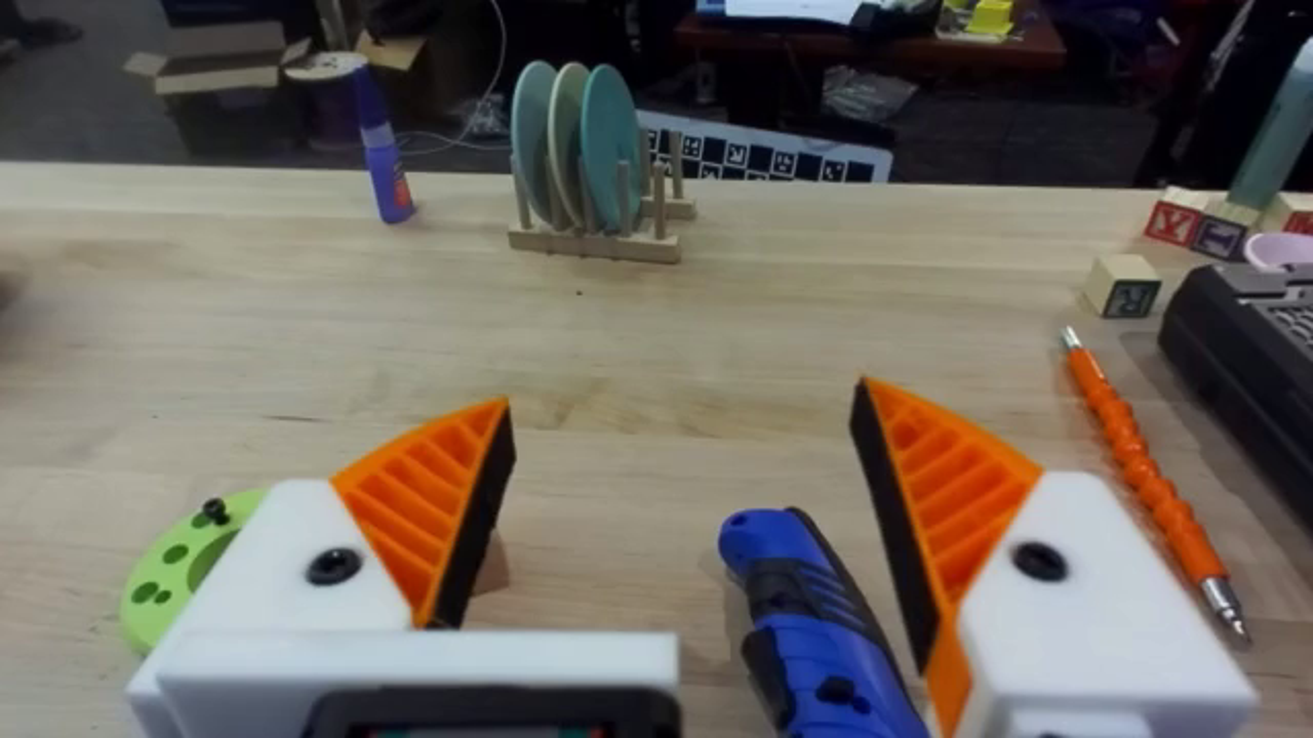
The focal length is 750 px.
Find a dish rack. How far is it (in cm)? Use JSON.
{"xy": [591, 175], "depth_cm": 50.6}
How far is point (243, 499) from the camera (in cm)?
35.0
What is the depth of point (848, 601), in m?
0.285
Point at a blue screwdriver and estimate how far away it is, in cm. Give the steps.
Location: (823, 636)
Edges: (747, 663), (868, 608)
Span in pixels = sqrt((868 - 747)^2 + (663 - 608)^2) = 133 px
Actual span ≈ 5.0 cm
Distance = focal length * actual span / span in pixels = 750 * 5.0 / 133 = 28.2 cm
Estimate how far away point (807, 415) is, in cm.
41.6
